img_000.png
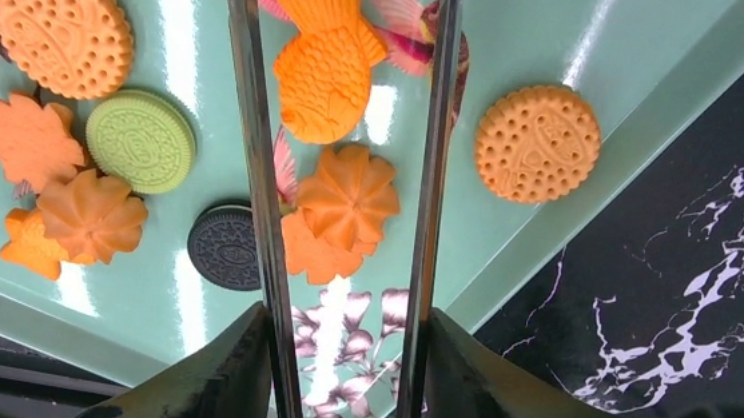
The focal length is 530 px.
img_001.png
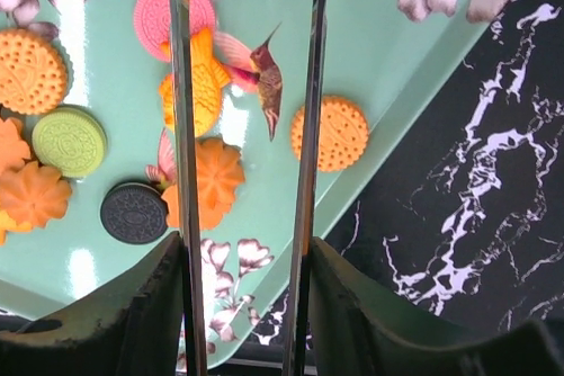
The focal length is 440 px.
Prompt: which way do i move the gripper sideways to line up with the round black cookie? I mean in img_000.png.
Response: Left

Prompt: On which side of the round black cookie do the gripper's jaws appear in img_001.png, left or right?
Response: Right

